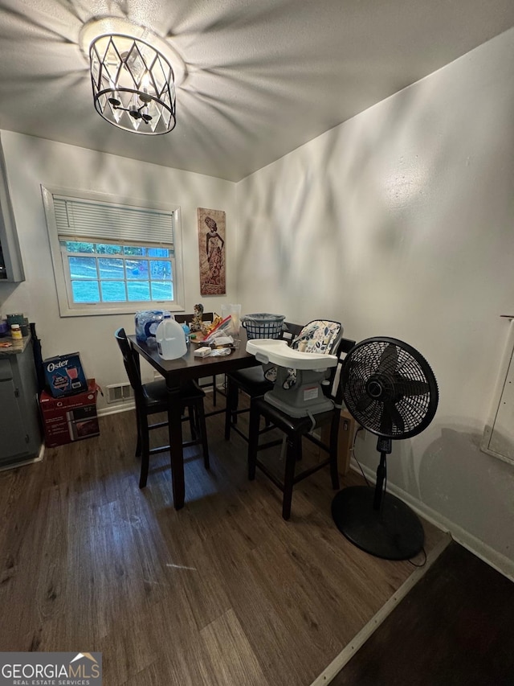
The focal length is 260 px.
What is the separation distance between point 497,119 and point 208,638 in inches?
99.1

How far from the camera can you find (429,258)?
1486mm

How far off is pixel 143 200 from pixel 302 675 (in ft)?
10.9

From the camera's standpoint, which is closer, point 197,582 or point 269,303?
point 197,582

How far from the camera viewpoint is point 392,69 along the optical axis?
4.50ft

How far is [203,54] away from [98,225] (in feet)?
5.60

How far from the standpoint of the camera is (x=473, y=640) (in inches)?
41.4

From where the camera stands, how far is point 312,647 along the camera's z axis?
3.33 ft

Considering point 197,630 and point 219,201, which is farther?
point 219,201

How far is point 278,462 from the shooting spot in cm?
203

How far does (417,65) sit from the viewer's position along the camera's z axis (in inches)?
52.8

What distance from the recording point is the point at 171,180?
8.84 ft

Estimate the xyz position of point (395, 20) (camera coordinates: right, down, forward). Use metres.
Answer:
(0.58, -1.34, 1.10)

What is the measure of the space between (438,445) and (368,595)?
832mm

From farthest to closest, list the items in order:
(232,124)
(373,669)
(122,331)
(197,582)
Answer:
(232,124) → (122,331) → (197,582) → (373,669)

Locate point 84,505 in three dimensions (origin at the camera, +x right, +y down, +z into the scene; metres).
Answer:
(-1.05, 0.99, 1.62)

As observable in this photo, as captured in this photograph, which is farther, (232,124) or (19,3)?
(232,124)

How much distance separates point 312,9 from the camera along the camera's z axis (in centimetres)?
107

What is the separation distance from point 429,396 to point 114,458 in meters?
2.15

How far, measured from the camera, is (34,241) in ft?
7.27

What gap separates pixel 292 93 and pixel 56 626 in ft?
9.30

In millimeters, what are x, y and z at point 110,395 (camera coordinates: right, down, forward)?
(-1519, 541, 2746)

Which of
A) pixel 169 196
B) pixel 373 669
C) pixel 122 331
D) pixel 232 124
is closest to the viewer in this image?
pixel 373 669
